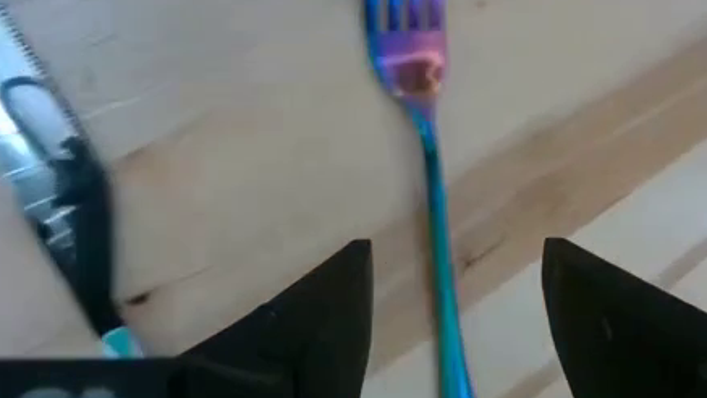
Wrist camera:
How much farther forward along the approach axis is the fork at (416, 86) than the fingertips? I'd say 6 cm.
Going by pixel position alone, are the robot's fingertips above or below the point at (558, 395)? The robot's fingertips appear above the point at (558, 395) in the frame.
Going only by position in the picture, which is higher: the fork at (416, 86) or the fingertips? The fork at (416, 86) is higher in the picture.
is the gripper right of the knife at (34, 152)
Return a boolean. true
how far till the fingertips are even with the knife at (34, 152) Around 2 cm forward.
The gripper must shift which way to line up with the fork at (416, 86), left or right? My answer: left.
